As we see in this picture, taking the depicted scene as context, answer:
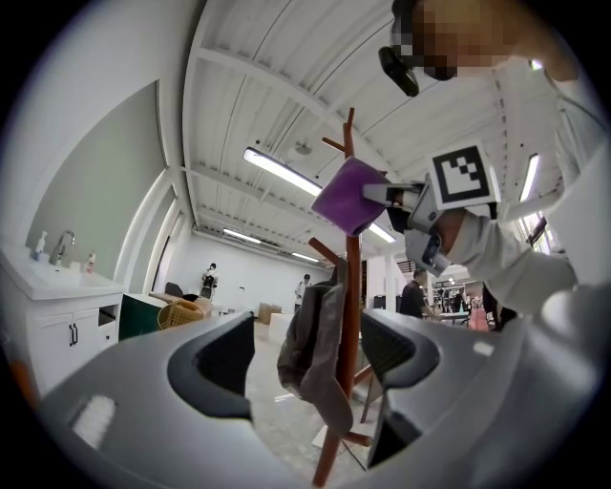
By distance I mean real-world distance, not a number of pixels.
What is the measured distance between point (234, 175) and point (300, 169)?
1.200m

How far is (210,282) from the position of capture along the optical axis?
3.511 metres

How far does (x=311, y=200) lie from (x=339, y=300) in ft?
8.690

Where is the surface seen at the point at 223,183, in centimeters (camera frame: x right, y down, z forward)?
(-145.6, -102.8, 220.3)

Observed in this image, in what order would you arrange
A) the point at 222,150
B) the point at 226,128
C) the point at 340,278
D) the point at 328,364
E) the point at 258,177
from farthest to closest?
1. the point at 258,177
2. the point at 222,150
3. the point at 226,128
4. the point at 340,278
5. the point at 328,364

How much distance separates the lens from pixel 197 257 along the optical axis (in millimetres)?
3635

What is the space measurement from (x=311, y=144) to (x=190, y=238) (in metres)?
4.240

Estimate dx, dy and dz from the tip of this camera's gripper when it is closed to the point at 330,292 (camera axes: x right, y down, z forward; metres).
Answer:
(0.031, 0.029, 0.115)

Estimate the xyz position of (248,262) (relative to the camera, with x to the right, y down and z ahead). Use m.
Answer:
(-1.902, 0.642, 4.454)

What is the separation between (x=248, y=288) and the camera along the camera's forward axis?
14.120 feet

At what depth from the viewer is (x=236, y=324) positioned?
0.084 metres

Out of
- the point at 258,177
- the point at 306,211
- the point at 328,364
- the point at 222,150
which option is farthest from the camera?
the point at 306,211

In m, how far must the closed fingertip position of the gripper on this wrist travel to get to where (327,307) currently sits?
0.111

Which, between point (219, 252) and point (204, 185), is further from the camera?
point (219, 252)

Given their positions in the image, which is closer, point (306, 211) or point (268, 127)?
point (268, 127)

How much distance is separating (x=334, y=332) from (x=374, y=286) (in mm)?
5205

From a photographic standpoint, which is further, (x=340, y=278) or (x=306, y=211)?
(x=306, y=211)

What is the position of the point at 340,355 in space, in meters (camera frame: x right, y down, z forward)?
(0.055, 0.188, 0.198)

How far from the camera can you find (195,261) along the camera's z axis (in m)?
3.586

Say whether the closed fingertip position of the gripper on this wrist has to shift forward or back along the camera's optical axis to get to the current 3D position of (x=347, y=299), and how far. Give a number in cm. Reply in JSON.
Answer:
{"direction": "forward", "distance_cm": 12.5}

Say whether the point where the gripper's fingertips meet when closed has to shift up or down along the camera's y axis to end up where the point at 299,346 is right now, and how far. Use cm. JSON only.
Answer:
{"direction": "down", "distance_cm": 11.4}

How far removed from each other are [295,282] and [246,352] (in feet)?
16.887

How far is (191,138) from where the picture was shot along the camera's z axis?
1.410 m

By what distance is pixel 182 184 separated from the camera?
7.159 feet

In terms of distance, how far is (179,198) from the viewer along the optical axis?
7.691ft

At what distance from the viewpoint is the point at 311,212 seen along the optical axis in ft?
10.172

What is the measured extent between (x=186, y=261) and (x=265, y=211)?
9.379 feet
